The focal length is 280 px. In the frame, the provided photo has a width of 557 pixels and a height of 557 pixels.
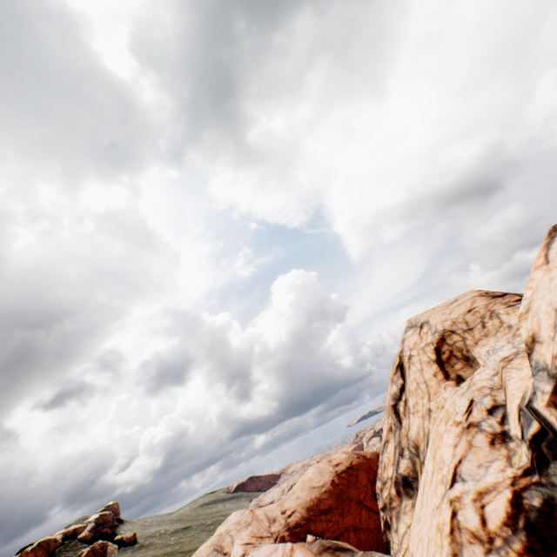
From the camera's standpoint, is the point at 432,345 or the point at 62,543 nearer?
the point at 432,345

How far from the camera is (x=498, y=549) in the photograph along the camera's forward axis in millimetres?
6664

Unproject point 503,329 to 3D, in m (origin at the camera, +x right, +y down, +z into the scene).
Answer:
(9.09, 2.06, 11.26)

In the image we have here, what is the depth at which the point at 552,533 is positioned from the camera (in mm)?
6289

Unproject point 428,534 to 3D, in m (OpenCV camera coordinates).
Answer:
(5.25, 8.97, 9.74)

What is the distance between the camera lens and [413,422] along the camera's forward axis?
14.6 meters

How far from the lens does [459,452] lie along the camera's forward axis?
900cm

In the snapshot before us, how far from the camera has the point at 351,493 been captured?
2045 cm

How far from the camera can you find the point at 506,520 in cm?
683

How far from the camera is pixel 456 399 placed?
11.2m

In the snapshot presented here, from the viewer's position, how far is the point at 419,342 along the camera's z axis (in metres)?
15.5

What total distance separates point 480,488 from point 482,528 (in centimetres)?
98

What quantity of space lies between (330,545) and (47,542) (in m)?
100

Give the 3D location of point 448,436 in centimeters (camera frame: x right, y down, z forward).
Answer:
(615, 571, 1006)

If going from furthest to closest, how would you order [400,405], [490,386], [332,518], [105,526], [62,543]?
[105,526]
[62,543]
[332,518]
[400,405]
[490,386]

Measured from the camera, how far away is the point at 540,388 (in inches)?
260

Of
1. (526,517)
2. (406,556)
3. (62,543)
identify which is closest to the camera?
(526,517)

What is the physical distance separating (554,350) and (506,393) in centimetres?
426

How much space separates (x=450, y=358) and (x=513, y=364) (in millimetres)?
3995

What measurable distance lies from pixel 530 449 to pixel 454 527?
2.91 m

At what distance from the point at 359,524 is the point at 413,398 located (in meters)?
11.4

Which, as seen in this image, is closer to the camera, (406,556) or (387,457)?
(406,556)

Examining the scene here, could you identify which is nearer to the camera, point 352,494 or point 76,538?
point 352,494
